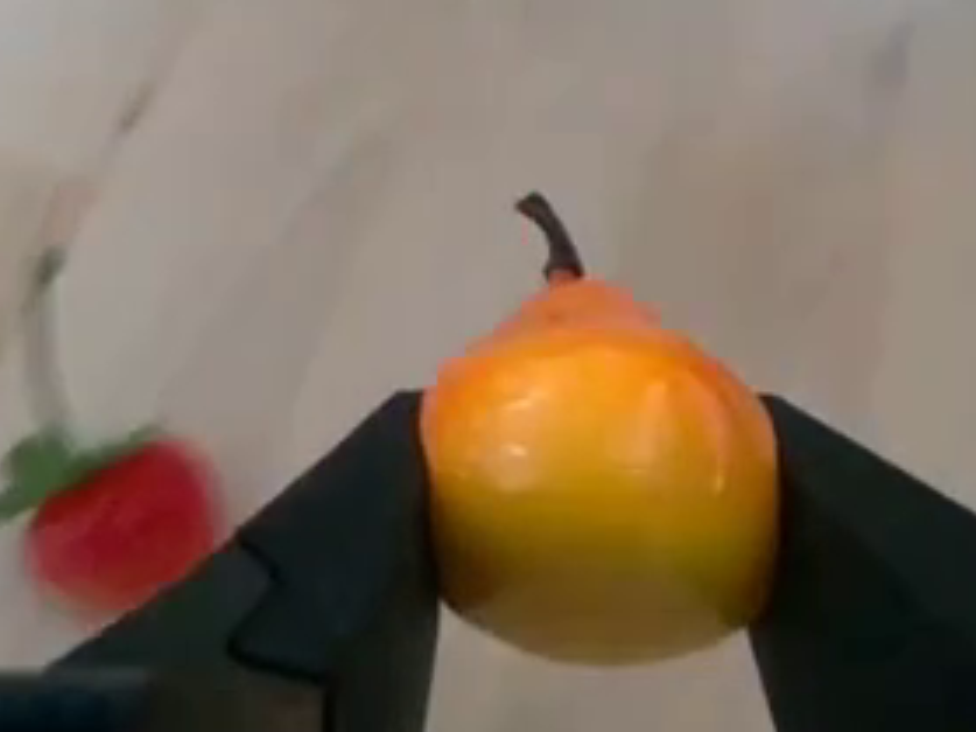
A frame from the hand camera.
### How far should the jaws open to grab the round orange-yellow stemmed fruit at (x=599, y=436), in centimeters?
3.2 centimeters

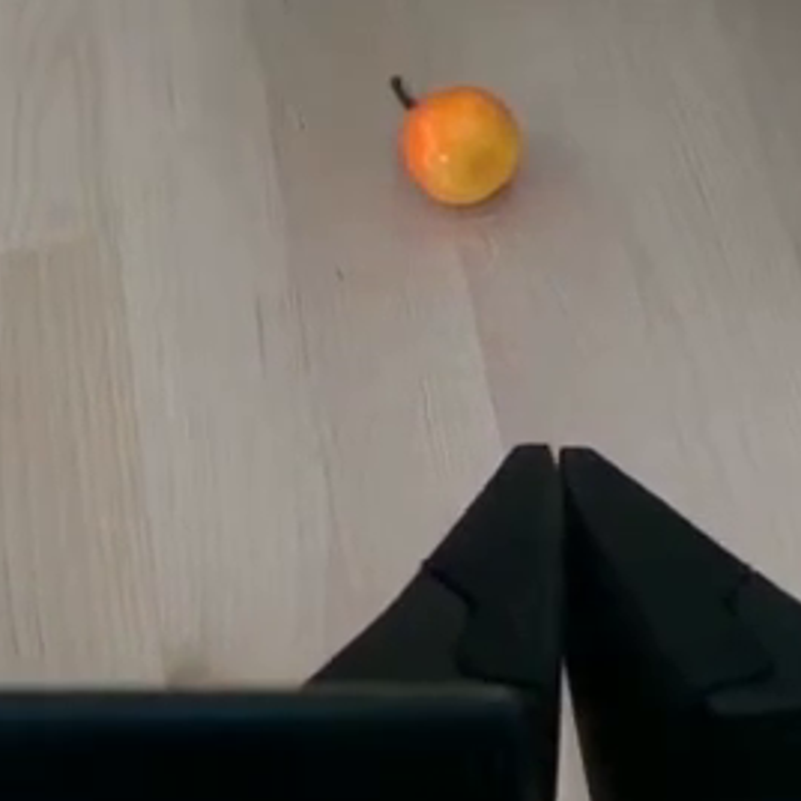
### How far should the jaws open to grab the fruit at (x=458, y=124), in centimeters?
3.2 centimeters

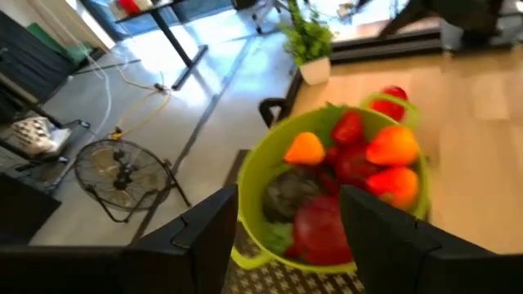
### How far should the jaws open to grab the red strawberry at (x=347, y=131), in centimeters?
2.4 centimeters

